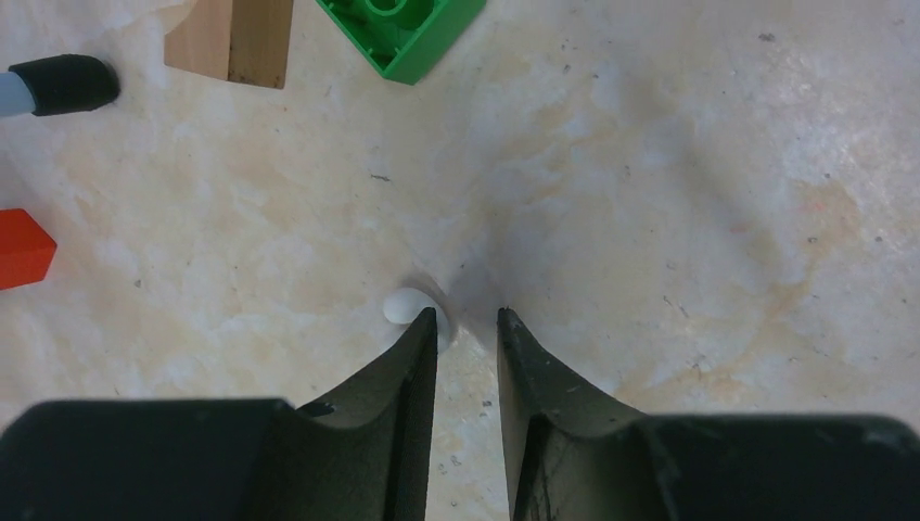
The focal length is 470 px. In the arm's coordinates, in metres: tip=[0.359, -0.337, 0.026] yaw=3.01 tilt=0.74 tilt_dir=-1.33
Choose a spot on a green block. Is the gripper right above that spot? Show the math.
Green block: at (404, 32)
Spot straight below the gripper: (474, 315)
Error right in the image ≈ -0.014 m
Error up in the image ≈ 0.084 m
Image right, in the arm's axes = (cos(yaw), sin(yaw)) = (cos(3.01), sin(3.01)) = (-0.991, 0.131)
Image up, in the arm's axes = (-sin(yaw), cos(yaw)) = (-0.131, -0.991)
Move = error right × image right + error up × image up = -0.014 × (-0.991, 0.131) + 0.084 × (-0.131, -0.991) = (0.003, -0.085) m
Target = tip + move = (0.359, -0.337) + (0.003, -0.085) = (0.362, -0.422) m
Length of the move = √(0.003² + (-0.085)²) = 0.085 m
Lined up (within 0.02 m)? 0.085 ≥ 0.02, so no
